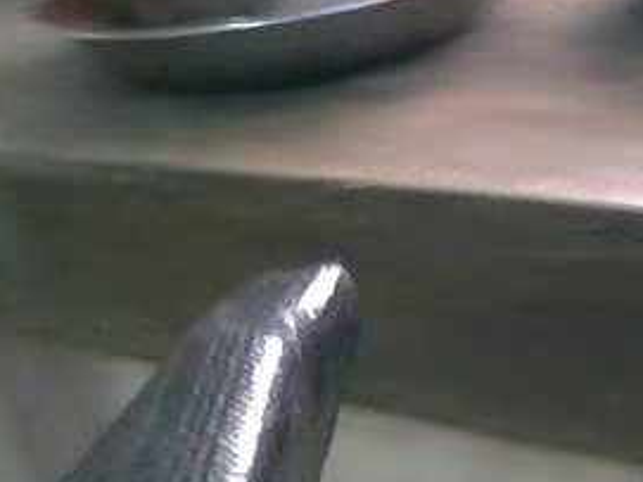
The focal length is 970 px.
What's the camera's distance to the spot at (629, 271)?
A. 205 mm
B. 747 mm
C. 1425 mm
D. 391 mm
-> A
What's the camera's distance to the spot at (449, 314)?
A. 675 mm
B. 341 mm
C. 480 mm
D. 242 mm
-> D
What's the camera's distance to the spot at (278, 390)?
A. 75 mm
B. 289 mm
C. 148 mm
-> A
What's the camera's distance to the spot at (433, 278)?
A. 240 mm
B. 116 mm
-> A
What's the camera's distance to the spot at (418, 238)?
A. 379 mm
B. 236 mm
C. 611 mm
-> B
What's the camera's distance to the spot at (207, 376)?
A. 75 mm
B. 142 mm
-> A
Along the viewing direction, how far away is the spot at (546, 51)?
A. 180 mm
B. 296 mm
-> B
